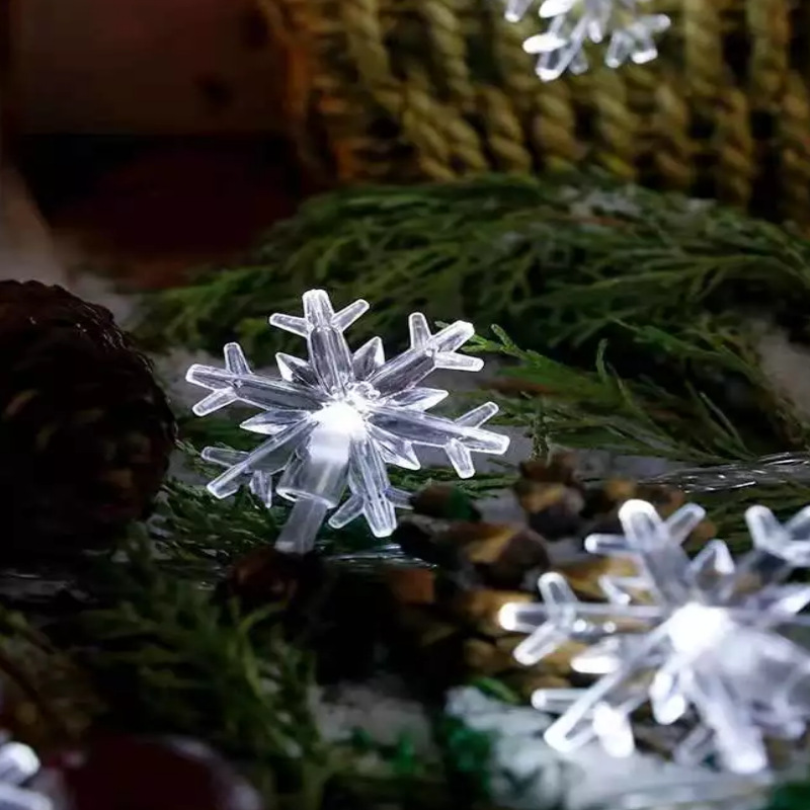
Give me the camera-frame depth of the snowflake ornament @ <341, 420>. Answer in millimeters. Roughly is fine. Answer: 226 millimetres.
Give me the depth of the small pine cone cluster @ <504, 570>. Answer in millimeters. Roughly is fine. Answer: 204 millimetres.
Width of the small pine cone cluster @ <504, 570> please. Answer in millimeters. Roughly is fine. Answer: 36 millimetres.
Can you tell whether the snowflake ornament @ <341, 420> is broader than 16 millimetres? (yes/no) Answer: Yes.
